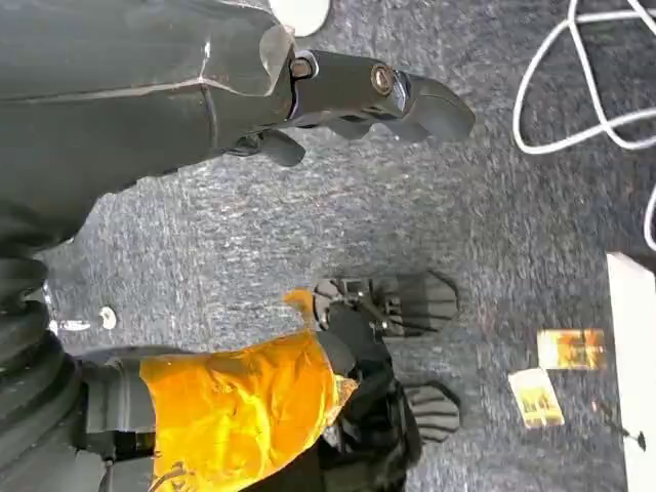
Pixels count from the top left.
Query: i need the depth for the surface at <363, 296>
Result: 26.9 inches.
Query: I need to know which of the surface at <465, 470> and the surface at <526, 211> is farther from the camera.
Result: The surface at <465, 470>.
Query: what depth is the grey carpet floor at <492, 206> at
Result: 24.5 inches.
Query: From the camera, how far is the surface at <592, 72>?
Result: 21.5 inches.
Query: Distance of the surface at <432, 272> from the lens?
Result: 26.6 inches.
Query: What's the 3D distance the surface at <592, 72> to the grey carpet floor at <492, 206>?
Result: 8.4 inches.
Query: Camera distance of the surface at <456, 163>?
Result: 25.1 inches.
